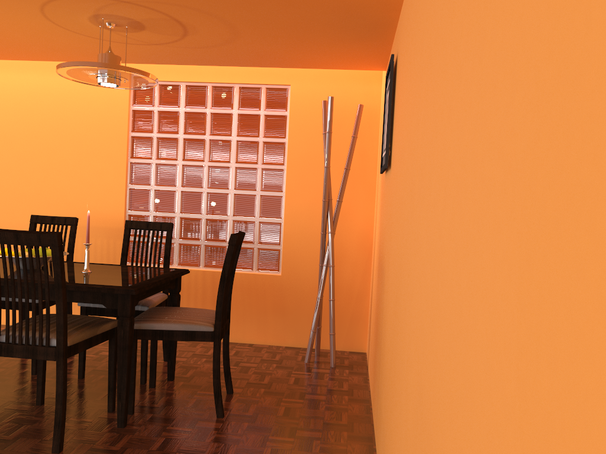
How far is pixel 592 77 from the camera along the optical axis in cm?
33

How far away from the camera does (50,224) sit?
3.08 m

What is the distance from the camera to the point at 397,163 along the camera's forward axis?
1.81m

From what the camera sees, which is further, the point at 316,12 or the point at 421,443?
the point at 316,12

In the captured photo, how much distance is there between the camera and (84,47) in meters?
2.78

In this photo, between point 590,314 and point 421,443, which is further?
point 421,443

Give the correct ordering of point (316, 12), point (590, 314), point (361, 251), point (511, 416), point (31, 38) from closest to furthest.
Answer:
1. point (590, 314)
2. point (511, 416)
3. point (316, 12)
4. point (31, 38)
5. point (361, 251)

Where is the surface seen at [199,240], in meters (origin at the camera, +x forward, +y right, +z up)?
(3.51, -0.69, -0.09)

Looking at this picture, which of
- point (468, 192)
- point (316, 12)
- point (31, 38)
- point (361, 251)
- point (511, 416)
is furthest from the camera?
point (361, 251)

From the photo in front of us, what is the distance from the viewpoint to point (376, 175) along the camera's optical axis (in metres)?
3.38

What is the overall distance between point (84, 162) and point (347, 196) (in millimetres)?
1793

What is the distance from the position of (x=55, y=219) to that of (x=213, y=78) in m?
1.33

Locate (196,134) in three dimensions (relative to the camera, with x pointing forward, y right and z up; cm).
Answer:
(349, -71, 62)

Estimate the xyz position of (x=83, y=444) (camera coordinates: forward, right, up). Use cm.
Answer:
(197, -83, -82)

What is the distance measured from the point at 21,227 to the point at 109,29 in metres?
1.81

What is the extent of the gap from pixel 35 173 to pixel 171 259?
1.11 meters

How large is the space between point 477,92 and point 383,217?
1761mm

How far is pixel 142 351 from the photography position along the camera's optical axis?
2.62 m

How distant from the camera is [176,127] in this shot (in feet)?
11.5

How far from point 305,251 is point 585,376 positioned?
10.2 feet

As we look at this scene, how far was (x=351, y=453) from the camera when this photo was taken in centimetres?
201

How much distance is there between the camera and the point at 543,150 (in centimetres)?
41
